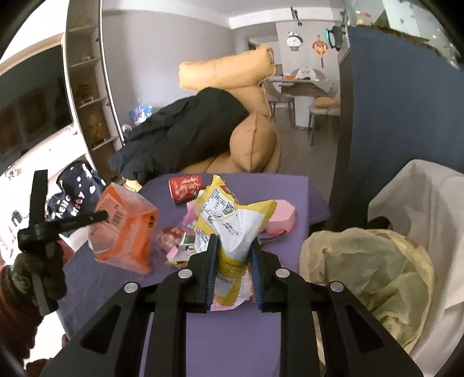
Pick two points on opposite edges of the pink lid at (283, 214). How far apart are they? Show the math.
Physical span ~ 6.6 cm
Edge pixels: (275, 236), (289, 202)
Span in pixels = sqrt((289 - 275)**2 + (236 - 202)**2) = 37 px
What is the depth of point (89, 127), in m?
1.36
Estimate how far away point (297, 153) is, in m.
1.92
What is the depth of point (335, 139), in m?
2.09
